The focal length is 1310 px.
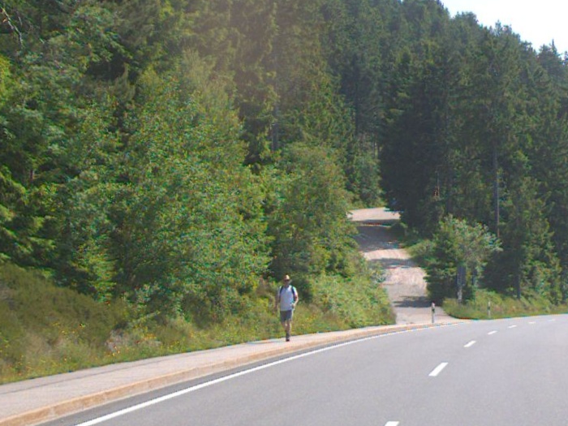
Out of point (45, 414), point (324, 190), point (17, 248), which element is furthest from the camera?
point (324, 190)

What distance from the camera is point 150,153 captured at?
3405 centimetres

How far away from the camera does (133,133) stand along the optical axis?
39.2 meters

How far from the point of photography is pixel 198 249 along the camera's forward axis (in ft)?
111

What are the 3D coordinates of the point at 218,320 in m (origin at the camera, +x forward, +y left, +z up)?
(38.91, 1.88, -3.03)

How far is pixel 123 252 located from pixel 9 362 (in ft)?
32.4

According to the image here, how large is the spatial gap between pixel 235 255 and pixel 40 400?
21.9 metres

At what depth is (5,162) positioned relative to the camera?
1234 inches

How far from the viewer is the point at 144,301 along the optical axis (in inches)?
1253

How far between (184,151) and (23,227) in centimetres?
595

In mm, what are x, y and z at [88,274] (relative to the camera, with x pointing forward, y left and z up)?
(31492, 4517, -1388)

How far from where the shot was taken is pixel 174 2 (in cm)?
4489

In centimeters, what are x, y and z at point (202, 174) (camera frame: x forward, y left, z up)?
(3622, 217, 99)

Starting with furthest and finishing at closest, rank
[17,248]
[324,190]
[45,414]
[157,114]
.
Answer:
[324,190] > [157,114] > [17,248] > [45,414]

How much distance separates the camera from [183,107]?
40631 mm

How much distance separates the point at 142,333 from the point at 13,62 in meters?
8.37

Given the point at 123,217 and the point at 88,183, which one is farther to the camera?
the point at 123,217

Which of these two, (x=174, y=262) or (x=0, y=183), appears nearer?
(x=0, y=183)

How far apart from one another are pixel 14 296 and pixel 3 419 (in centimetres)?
1432

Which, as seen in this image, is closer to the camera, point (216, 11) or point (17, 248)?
point (17, 248)

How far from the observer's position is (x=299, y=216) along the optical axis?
178 feet

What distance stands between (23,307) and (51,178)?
501 centimetres

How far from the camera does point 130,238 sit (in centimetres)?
3430
